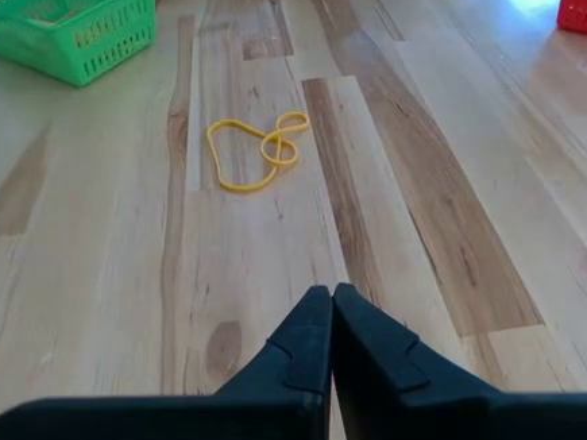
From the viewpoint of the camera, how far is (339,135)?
305 millimetres

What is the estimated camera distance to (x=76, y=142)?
0.309 meters

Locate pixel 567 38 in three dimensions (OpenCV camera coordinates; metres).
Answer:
(0.240, -0.159, 0.383)

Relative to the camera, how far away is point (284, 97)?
336 millimetres

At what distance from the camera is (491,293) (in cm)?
21.9

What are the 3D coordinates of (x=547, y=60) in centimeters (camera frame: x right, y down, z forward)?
(20.9, -13.2, 36.1)

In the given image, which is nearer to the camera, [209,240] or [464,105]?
[209,240]

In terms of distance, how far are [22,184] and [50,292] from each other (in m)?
0.096

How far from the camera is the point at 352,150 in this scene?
295 mm

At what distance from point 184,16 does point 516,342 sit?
1.336 ft

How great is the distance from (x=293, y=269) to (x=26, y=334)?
0.136 meters

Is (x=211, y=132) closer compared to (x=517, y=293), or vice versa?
(x=517, y=293)

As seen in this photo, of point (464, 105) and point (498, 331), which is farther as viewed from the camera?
point (464, 105)

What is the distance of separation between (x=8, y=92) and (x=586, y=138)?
0.438m

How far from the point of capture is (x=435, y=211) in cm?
25.7

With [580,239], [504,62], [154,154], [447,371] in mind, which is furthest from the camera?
[504,62]

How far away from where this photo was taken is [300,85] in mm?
347

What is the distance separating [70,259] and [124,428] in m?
0.235

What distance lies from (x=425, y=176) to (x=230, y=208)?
4.86 inches

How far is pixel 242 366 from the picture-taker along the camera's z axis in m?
0.198

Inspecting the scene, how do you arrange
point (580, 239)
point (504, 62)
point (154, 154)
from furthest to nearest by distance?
point (504, 62) → point (154, 154) → point (580, 239)

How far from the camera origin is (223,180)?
279 millimetres

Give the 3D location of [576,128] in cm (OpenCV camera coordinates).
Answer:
(19.6, -6.3, 30.2)
